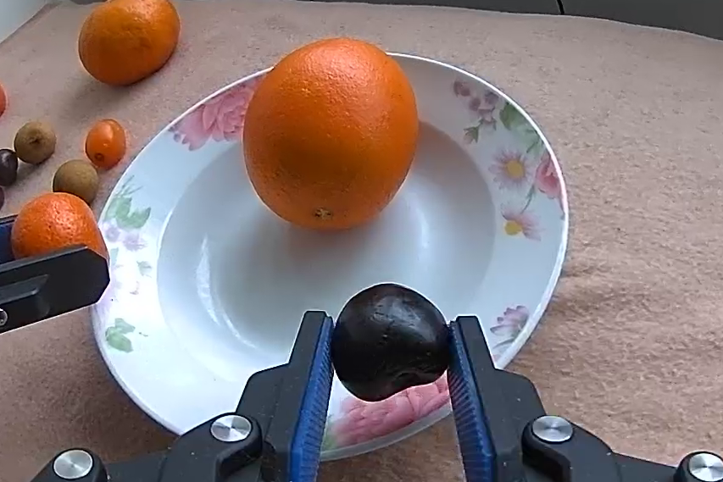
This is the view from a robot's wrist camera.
### The white floral plate at column 214, row 284 doesn't move. Which direction in the frame, up or down, does the large orange at column 331, row 123 have to travel to reach it?
Down

### In the picture, is the white floral plate at column 214, row 284 further left or further right than the large orange at column 331, row 123?
Left

### Would the robot find the large orange at column 331, row 123 narrow enough for its fingers, which open to 100 mm?
Yes

